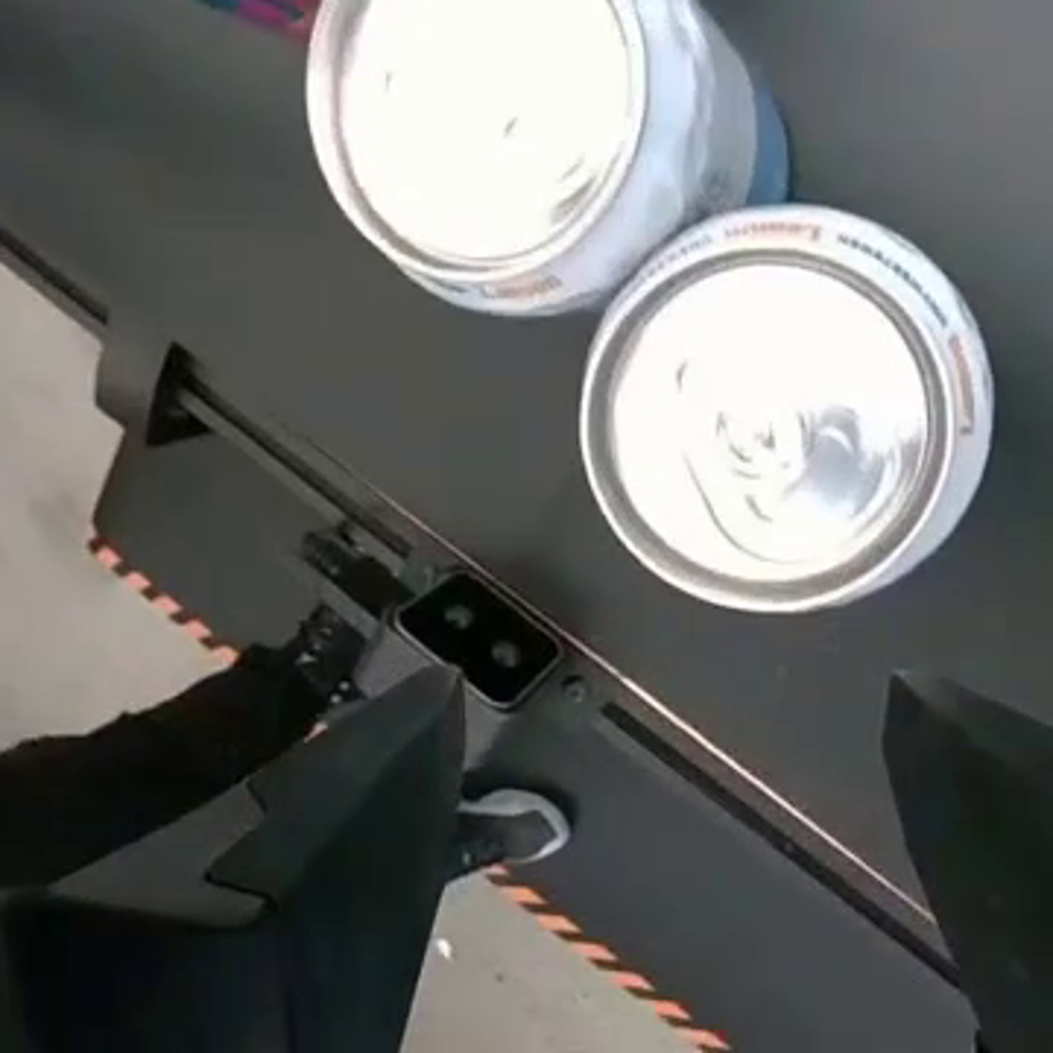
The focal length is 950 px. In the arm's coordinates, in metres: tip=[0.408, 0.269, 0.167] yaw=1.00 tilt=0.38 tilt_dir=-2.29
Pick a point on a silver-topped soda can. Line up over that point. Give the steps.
Silver-topped soda can: pixel (791, 390)
Where the gripper would land: (754, 576)
Error right in the picture ≈ 0.004 m
Error up in the picture ≈ 0.029 m
Picture right, in the arm's axes = (cos(yaw), sin(yaw)) = (cos(1.00), sin(1.00)) = (0.540, 0.841)
Picture up, in the arm's axes = (-sin(yaw), cos(yaw)) = (-0.841, 0.540)
Move = error right × picture right + error up × picture up = 0.004 × (0.540, 0.841) + 0.029 × (-0.841, 0.540) = (-0.022, 0.019) m
Target = tip + move = (0.408, 0.269) + (-0.022, 0.019) = (0.386, 0.288) m
Distance to move = √((-0.022)² + 0.019²) = 0.029 m
Already lined up (within 0.02 m)? 0.029 ≥ 0.02, so no
